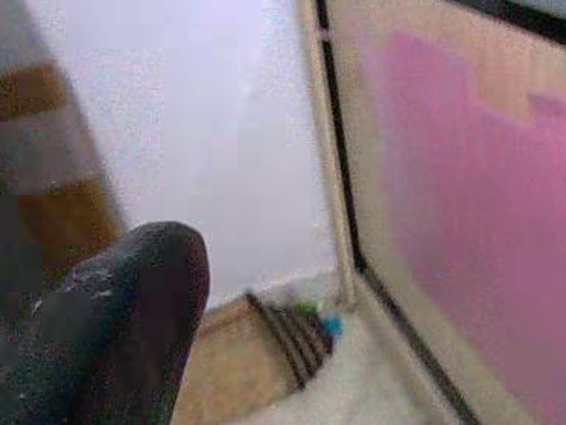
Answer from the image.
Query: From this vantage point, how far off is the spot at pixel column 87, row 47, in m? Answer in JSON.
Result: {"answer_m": 0.903}
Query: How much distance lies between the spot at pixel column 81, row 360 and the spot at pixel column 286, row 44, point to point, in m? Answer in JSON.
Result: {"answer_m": 0.954}
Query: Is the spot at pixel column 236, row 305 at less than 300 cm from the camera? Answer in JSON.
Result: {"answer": true}
